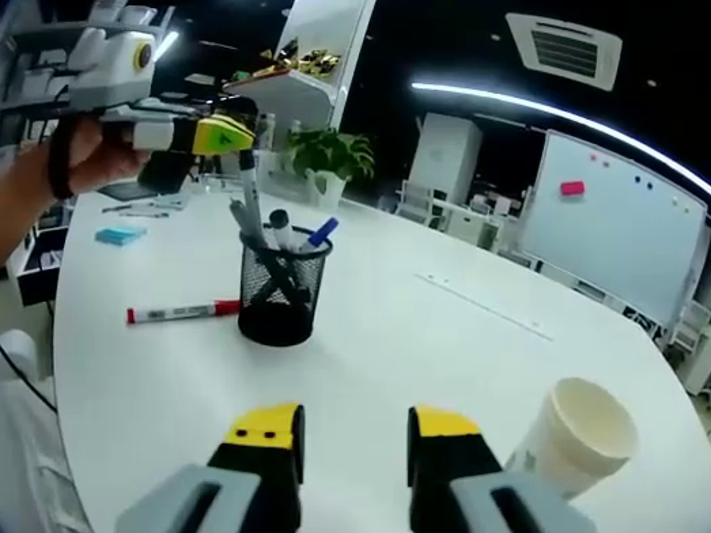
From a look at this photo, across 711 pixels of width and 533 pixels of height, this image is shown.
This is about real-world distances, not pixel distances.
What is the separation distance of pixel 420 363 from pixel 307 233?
18.3 cm

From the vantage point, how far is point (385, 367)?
0.879 feet

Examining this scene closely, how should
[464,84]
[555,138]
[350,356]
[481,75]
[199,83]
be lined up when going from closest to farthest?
[350,356]
[555,138]
[481,75]
[464,84]
[199,83]

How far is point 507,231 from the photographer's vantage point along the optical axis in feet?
9.822

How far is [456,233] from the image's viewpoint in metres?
3.069

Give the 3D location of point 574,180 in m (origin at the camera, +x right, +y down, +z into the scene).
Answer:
(0.935, -0.374, 0.923)

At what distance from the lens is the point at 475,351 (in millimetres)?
329

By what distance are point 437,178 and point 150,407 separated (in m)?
5.745

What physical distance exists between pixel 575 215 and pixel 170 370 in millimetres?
1354

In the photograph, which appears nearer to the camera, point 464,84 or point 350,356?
point 350,356

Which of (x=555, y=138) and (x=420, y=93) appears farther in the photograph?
(x=420, y=93)

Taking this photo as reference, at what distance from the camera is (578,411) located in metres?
0.118

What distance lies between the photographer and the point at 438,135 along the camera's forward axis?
5.111 meters

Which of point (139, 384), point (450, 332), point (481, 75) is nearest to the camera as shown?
point (139, 384)

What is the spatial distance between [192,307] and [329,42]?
1521 millimetres

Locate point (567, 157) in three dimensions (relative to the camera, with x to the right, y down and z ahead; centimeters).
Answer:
(91.8, -48.0, 92.6)

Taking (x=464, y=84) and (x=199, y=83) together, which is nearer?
(x=464, y=84)

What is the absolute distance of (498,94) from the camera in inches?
123.77

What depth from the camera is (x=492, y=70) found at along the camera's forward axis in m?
2.711

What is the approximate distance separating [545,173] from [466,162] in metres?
4.593

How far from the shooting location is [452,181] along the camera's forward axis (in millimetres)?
5142

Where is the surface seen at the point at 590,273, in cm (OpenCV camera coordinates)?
(99.3, 2.9, 91.1)

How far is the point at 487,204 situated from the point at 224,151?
5672mm
